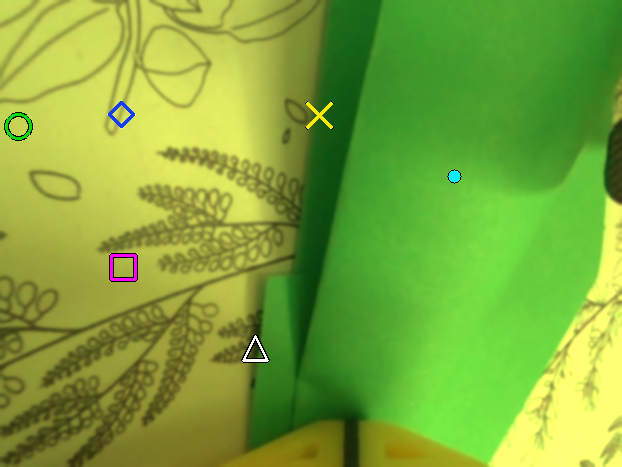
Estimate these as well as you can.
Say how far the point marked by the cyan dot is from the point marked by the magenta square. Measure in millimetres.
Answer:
47
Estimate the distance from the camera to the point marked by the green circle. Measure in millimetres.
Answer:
64
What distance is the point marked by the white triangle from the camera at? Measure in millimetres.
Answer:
85
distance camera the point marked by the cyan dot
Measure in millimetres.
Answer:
83
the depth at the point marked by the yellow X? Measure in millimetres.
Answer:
87
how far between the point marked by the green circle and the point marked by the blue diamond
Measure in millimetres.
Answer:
11
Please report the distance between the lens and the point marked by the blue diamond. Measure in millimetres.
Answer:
70
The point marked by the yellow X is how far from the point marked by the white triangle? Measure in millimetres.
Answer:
36
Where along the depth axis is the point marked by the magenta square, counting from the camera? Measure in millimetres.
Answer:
72
